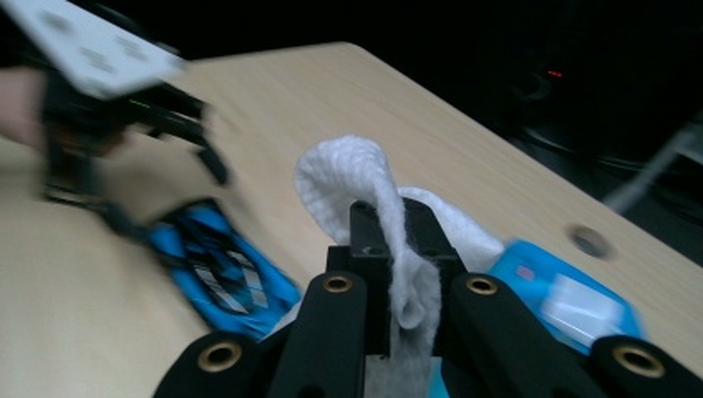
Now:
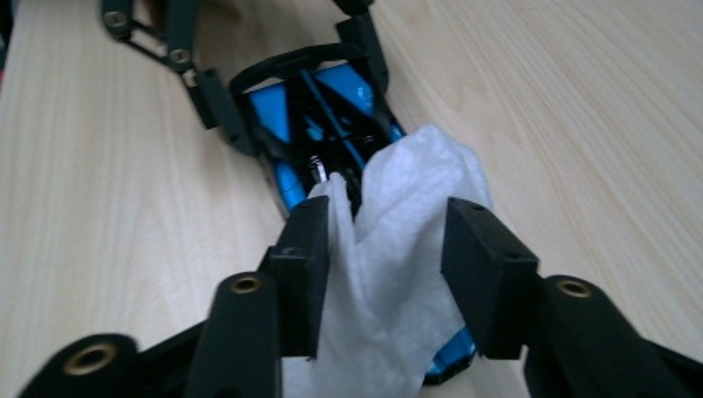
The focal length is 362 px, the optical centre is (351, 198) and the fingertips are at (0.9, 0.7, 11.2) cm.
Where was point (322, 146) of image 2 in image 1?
[205, 257]
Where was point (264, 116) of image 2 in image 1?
[162, 246]
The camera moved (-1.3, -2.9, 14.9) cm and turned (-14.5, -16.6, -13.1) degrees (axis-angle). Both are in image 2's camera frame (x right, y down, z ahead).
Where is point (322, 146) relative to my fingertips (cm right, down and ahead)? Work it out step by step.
Same point in image 1: (205, 257)
Lens distortion: small
Without the rotation = (205, 257) rotated by (14.5, 16.6, 13.1) degrees = (318, 143)
Disparity in x = 318 - 322 = -4 px, too small to triangulate
Depth ≈ 15.0 cm
Right of the camera = (x - centre x) * depth / focal length = (322 - 351) * 15.0 / 362 = -1.2 cm
Down from the camera = (y - centre y) * depth / focal length = (146 - 198) * 15.0 / 362 = -2.2 cm
Offset = (right, down, depth) - fingertips = (-1.2, -2.2, 15.0) - (0.9, 0.7, 11.2) = (-2.1, -2.9, 3.8) cm
Between the fingers? no
